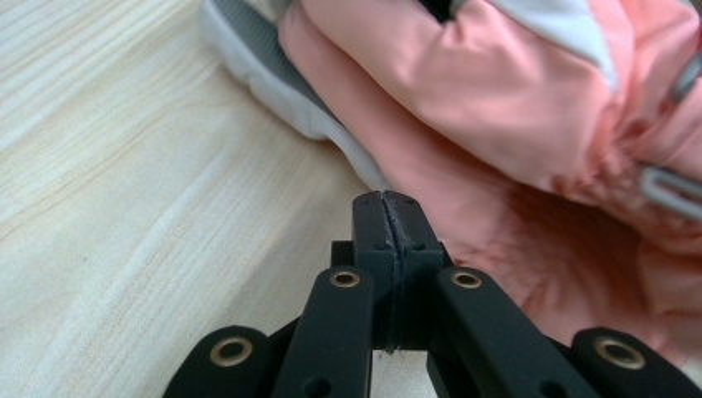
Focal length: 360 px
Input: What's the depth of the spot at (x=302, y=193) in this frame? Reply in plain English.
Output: The z-distance from the camera to the spot at (x=302, y=193) is 0.144 meters.
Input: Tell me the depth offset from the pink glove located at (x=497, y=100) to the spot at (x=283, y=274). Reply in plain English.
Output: Along the optical axis, the spot at (x=283, y=274) lies beyond the pink glove located at (x=497, y=100) by 0.022 meters.
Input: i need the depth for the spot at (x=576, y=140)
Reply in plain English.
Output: The distance between the camera and the spot at (x=576, y=140) comes out to 0.104 meters.
